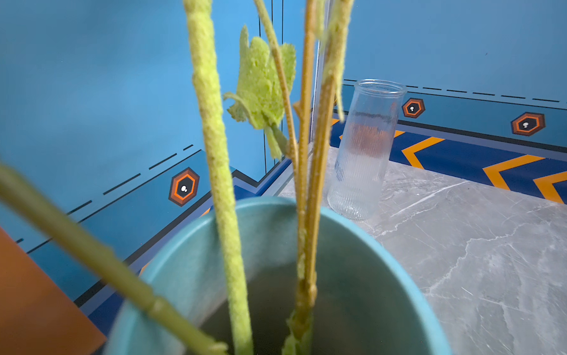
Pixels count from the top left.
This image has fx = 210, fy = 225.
Input: How far off is the spot at 102,192 from whoever took this picture?
A) 99 millimeters
B) 54 millimeters
C) 30 millimeters
D) 181 millimeters
Output: D
Input: How much further away from here is the spot at 458,170 than the spot at 523,300?
A) 140 millimeters
B) 480 millimeters
C) 259 millimeters
Output: C
Input: What depth does the camera see the spot at 49,97 at?
A) 279 millimeters
B) 135 millimeters
C) 578 millimeters
Output: B
Input: Please report the distance between the lens and the spot at 182,167.
A) 170 millimeters
B) 253 millimeters
Output: B
Input: distance from camera to the spot at 356,183?
A) 354 millimeters
B) 752 millimeters
Output: A
Input: Tell me how far it is between the spot at 356,183 and the spot at 102,192.
A) 177 millimeters
B) 329 millimeters
Output: B
Input: What is the true 3D distance from the spot at 49,97 to the spot at 458,170?
A) 714 millimeters
B) 1196 millimeters
Output: A
